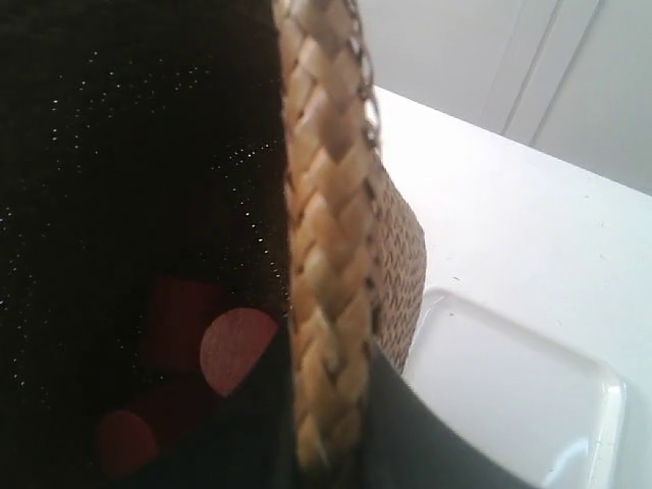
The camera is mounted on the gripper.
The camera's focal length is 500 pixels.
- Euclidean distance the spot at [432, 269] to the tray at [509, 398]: 14.7 cm
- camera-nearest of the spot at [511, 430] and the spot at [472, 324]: the spot at [511, 430]
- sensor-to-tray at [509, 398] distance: 44.8 cm
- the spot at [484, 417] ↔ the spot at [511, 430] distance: 2.4 cm
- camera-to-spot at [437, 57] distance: 68.6 cm
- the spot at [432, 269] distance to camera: 53.7 cm
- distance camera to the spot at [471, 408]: 44.0 cm
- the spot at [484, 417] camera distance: 43.6 cm
